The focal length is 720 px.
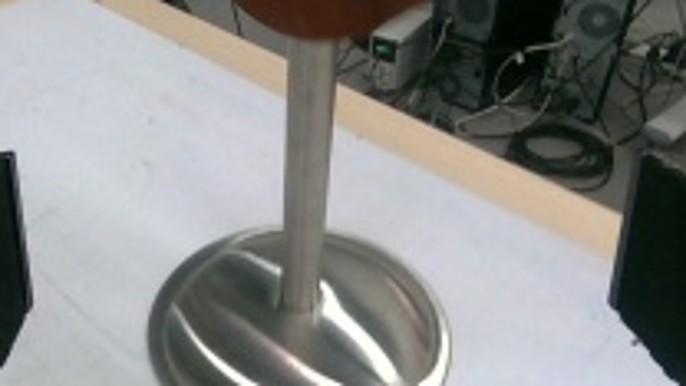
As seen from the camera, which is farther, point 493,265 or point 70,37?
point 70,37

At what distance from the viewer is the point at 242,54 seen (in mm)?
602

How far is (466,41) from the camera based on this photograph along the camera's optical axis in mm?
1751

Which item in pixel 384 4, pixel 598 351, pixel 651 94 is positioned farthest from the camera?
pixel 651 94

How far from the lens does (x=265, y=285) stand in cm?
37.6

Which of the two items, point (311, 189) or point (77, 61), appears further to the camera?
point (77, 61)

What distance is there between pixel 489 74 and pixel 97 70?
1342 mm

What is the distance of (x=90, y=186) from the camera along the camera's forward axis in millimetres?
439

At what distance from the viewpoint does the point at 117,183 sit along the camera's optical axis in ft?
1.45

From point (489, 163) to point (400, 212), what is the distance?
91mm

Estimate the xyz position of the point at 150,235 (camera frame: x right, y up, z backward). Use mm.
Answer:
(-112, -25, -405)

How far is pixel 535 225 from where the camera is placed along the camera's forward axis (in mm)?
442

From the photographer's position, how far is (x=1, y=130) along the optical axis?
0.48m

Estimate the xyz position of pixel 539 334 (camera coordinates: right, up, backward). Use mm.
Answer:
(95, -70, -374)

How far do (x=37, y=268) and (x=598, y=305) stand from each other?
29.7 cm

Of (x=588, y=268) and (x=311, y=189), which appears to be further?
(x=588, y=268)

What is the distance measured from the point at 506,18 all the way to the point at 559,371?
146.3 cm

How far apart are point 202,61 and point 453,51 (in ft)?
4.21

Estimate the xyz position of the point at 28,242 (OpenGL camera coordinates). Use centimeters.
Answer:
(-18.1, -2.9, -39.3)

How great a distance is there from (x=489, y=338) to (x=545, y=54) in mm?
1525

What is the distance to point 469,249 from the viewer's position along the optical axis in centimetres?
42.0

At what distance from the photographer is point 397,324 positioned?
0.36 meters

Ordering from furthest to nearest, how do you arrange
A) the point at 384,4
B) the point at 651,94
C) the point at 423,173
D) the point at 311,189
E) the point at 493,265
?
the point at 651,94, the point at 423,173, the point at 493,265, the point at 311,189, the point at 384,4
